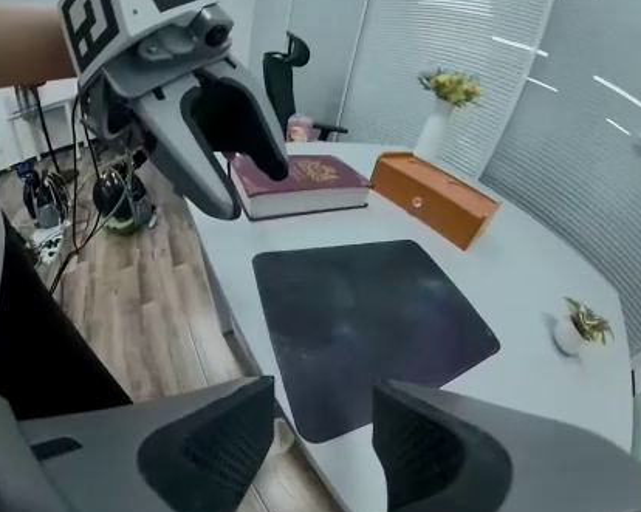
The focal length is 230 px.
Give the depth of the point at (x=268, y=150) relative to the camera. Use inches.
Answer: 7.5 inches
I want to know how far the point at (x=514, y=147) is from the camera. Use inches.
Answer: 30.6 inches
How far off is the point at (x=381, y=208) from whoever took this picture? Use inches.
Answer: 17.2 inches
